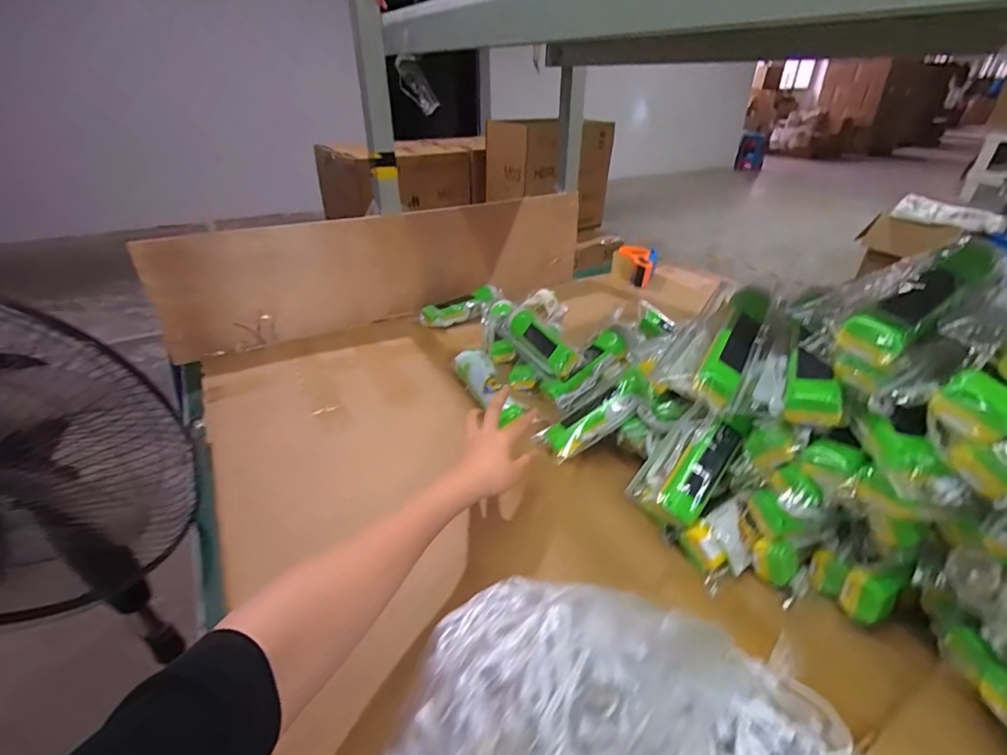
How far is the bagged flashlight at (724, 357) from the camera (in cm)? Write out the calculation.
Opposite edges: (768, 289), (710, 409)
Actual size ≈ 14.8 cm
Apparent size = √((768 - 710)² + (409 - 289)²) = 133 px
Focal length ≈ 470 px
Depth = focal length × actual size / apparent size = 470 × 14.8 / 133 = 52.3 cm
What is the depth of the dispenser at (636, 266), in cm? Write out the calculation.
Opposite edges: (611, 266), (655, 266)
Actual size ≈ 11.2 cm
Apparent size = 655 - 611 = 44 px
Depth = focal length × actual size / apparent size = 470 × 11.2 / 44 = 119.6 cm
